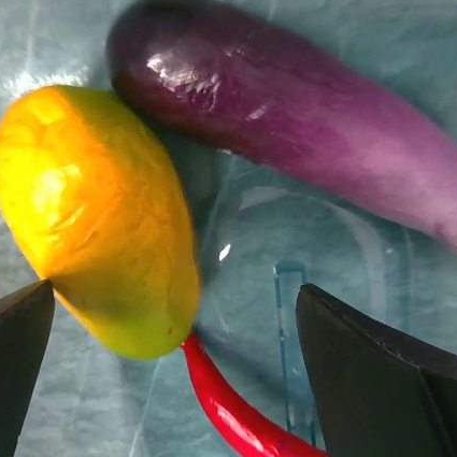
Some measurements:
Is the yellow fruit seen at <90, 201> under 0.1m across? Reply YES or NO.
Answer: YES
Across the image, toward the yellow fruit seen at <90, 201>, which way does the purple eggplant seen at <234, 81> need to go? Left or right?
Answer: left
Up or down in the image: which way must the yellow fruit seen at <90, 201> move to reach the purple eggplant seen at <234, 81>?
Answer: up
